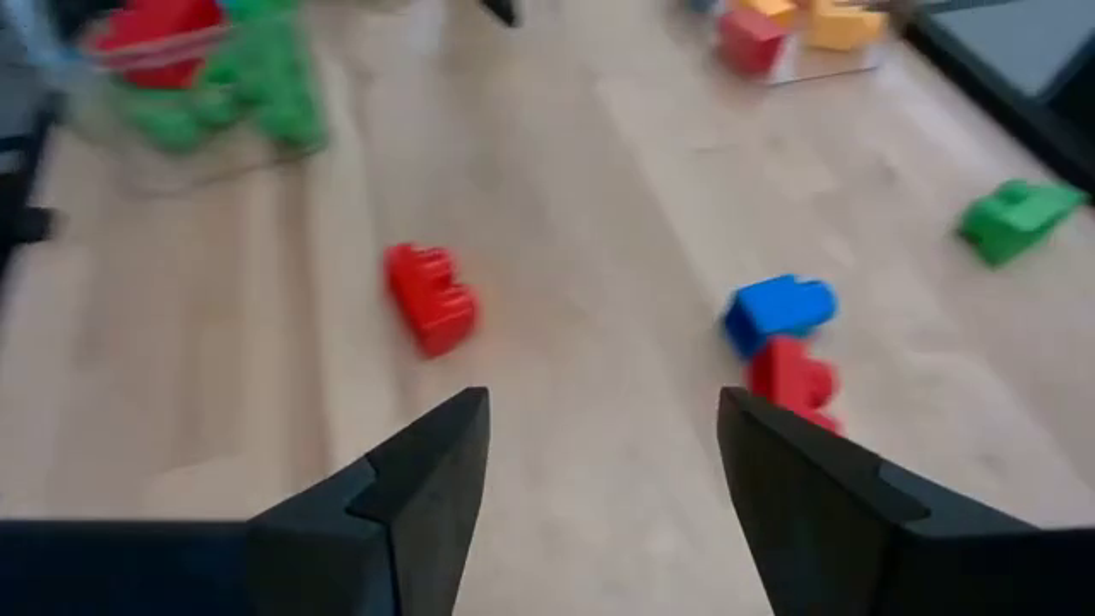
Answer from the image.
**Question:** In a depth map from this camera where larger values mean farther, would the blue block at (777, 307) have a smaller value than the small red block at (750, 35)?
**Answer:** yes

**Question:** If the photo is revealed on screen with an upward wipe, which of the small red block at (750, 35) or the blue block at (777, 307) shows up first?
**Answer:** the blue block

